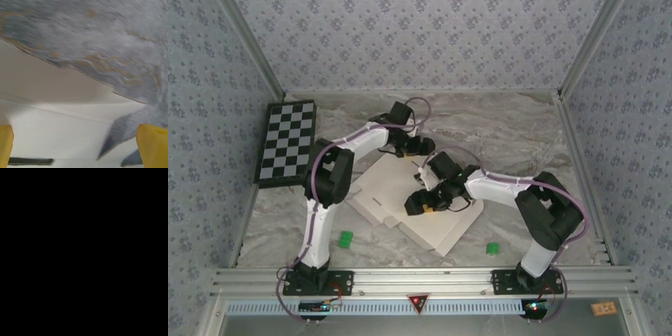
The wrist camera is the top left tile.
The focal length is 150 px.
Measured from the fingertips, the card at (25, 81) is 1.8 in away.
